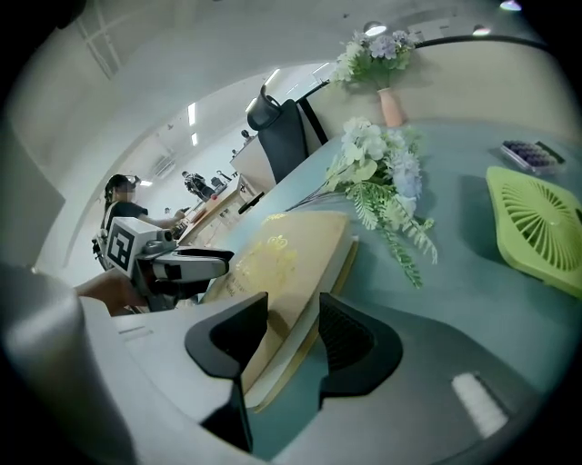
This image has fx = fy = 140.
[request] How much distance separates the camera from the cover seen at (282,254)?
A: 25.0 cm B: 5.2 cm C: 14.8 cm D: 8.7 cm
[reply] C
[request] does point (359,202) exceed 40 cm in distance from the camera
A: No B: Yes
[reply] A
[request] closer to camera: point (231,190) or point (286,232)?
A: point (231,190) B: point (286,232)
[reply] B
